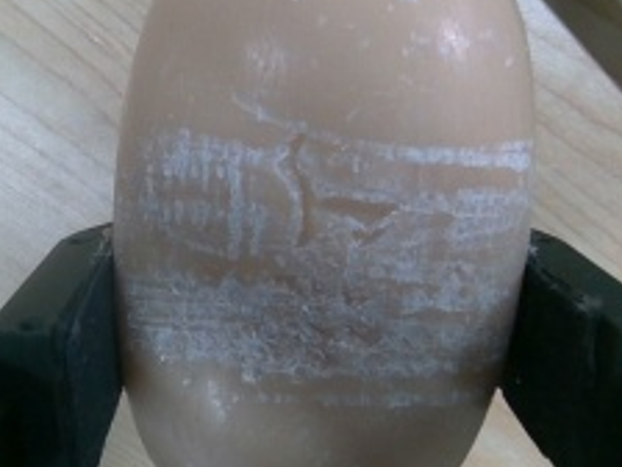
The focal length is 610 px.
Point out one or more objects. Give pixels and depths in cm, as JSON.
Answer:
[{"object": "beige oval soap bar", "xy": [323, 218], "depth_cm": 6.9}]

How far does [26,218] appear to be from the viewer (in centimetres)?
14.5

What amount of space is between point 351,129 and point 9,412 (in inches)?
1.95

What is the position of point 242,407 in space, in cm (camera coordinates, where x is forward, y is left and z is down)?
(7.6, 0.9, 2.2)

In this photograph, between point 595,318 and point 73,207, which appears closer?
point 595,318

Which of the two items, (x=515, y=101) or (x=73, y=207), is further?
(x=73, y=207)

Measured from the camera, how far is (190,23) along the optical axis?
0.067m

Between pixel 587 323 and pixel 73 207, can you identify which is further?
pixel 73 207

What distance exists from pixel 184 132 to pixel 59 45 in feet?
0.259

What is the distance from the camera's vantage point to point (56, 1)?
12.4cm

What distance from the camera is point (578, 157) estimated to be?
0.486 ft

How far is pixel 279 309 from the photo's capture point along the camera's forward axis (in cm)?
7.1

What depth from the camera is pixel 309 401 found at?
0.248ft

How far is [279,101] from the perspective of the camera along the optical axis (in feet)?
0.214

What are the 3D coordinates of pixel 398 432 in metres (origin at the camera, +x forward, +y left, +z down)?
(0.078, -0.011, 0.026)

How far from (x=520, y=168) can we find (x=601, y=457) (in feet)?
0.120

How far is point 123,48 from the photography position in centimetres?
12.9

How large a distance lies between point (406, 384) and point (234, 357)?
22 mm
